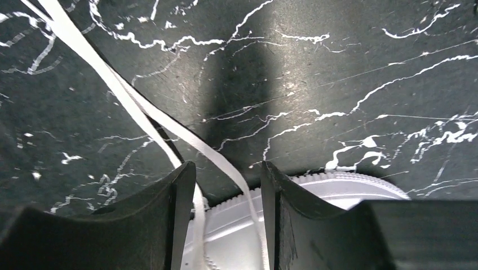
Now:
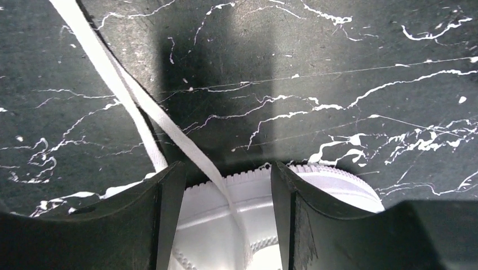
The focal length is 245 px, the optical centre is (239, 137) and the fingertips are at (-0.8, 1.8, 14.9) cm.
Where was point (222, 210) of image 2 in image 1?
[247, 220]
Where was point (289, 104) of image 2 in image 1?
[291, 119]
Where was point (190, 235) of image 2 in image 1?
[218, 245]
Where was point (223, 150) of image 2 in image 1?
[242, 168]
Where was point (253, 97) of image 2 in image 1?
[257, 118]
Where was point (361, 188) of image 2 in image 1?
[384, 190]
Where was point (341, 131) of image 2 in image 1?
[351, 136]
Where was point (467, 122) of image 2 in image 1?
out of view
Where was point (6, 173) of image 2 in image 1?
[85, 204]
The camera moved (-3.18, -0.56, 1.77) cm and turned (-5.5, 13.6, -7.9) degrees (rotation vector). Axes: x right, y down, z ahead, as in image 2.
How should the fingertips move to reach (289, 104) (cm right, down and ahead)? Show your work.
Same point in image 1: (291, 119)
Lens distortion: small
With the camera's turn undone = (291, 119) rotated by (5.5, -13.6, 7.9) degrees = (236, 99)
Shift in x = 236 - 289 = -53 px
Pixels from centre = 236 - 239 = -3 px
Depth = (focal length * move right - pixels from centre * move ahead) / shift = (245 * (-3.18) - (-3) * 1.77) / (-53) = (-779.1 - (-5.31)) / (-53) = -773.79 / (-53) = 14.6 cm
Right of the camera = (x - centre x) * depth / focal length = (289 - 239) * 14.6 / 245 = 3.0 cm
Down from the camera = (y - centre y) * depth / focal length = (104 - 137) * 14.6 / 245 = -2.0 cm
From the fingertips = (right, down, depth) - fingertips = (3.0, -2.0, 14.6) - (-0.8, 1.8, 14.9) = (3.8, -3.8, -0.3) cm
Would the fingertips close on that exact spot? no
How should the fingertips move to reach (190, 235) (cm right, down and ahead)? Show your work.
Same point in image 1: (218, 245)
Lens distortion: small
With the camera's turn undone = (218, 245) rotated by (5.5, -13.6, 7.9) degrees = (145, 215)
Shift in x = 145 - 190 = -45 px
Pixels from centre = 145 - 239 = -94 px
Depth = (focal length * move right - pixels from centre * move ahead) / shift = (245 * (-3.18) - (-94) * 1.77) / (-45) = (-779.1 - (-166.38)) / (-45) = -612.72 / (-45) = 13.6 cm
Right of the camera = (x - centre x) * depth / focal length = (190 - 239) * 13.6 / 245 = -2.7 cm
Down from the camera = (y - centre y) * depth / focal length = (235 - 137) * 13.6 / 245 = 5.4 cm
From the fingertips = (right, down, depth) - fingertips = (-2.7, 5.4, 13.6) - (-0.8, 1.8, 14.9) = (-1.9, 3.6, -1.3) cm
Would the fingertips close on that exact spot? maybe
